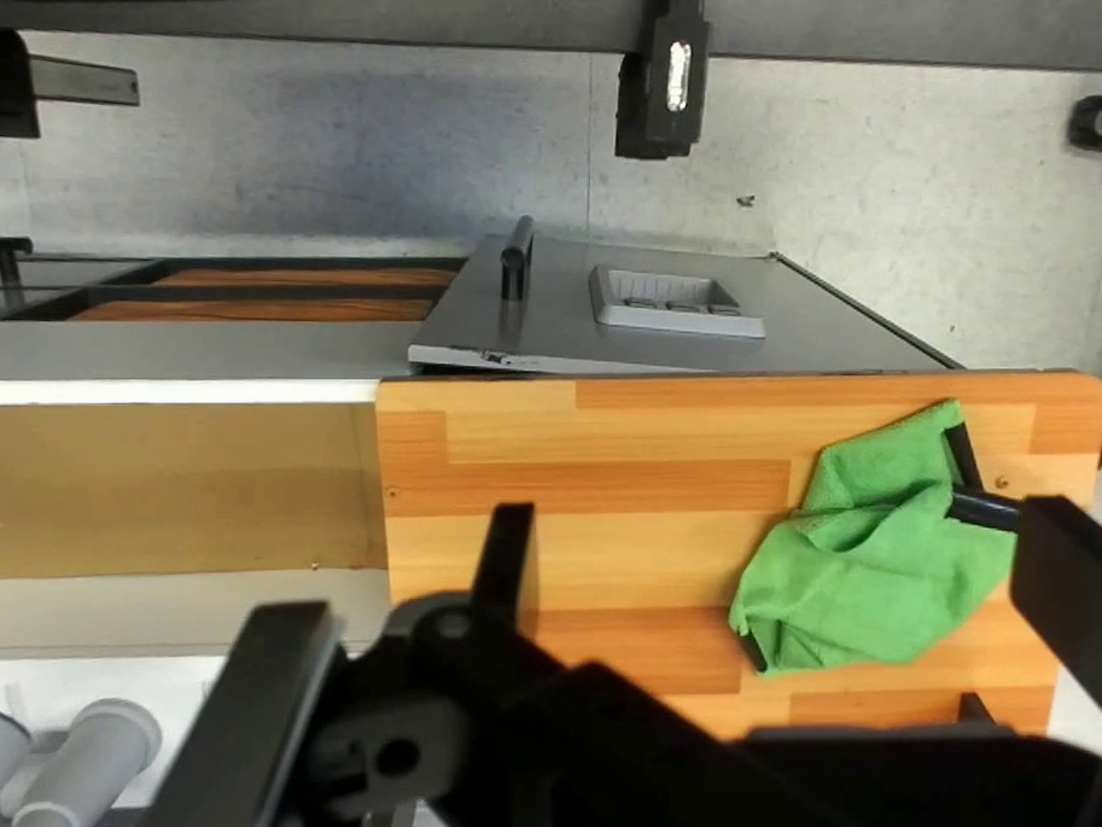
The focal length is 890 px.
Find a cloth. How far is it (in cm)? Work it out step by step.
Pixel: (867, 568)
Edges: (729, 612), (953, 519)
Size in the image = √((953 - 729)² + (612 - 519)²) = 243 px
Physical size ≈ 13.5 cm
Depth = focal length × physical size / size in the image = 890 × 13.5 / 243 = 49.4 cm
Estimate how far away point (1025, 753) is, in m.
0.093
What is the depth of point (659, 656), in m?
0.530
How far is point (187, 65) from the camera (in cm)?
92.5
